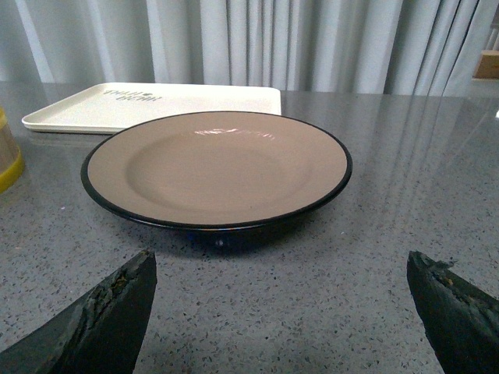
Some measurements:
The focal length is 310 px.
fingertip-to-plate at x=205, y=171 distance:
21.7 cm
